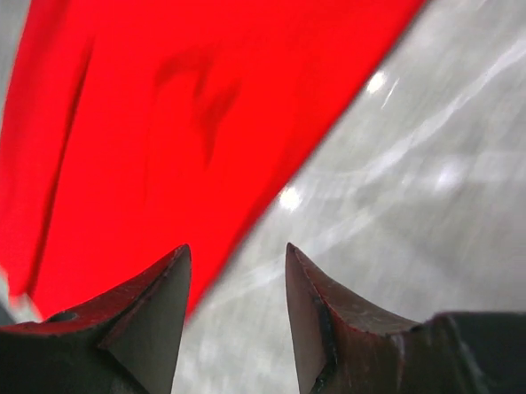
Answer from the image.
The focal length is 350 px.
> Tell me whether the red cloth at x=162, y=116 is left or right of the end effector.
Left
> What's the range from the camera to the red cloth at x=162, y=116? [cm]
Around 26.5cm
